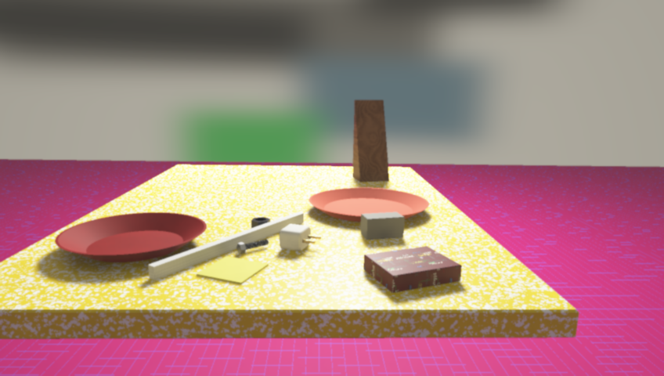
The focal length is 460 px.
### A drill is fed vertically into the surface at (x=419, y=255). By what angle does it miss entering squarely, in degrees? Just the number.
0

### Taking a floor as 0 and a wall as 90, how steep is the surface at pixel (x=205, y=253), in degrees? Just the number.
89

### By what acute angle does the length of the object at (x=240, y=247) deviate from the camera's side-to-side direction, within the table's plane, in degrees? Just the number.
40

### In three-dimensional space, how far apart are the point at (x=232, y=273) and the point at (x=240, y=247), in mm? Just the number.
67

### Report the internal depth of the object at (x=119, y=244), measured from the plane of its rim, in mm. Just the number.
19

